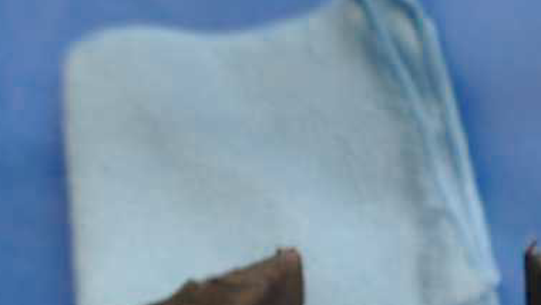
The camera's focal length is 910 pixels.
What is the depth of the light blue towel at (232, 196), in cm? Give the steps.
Physical size ~ 14.8 cm
Edges: (73, 232), (466, 145)
Size in pixels = sqrt((466 - 73)**2 + (232 - 145)**2) = 403 px
Depth = focal length * physical size / size in pixels = 910 * 14.8 / 403 = 33.4 cm
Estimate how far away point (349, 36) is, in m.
0.361
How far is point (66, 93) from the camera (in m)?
0.358
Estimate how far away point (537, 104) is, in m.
0.358
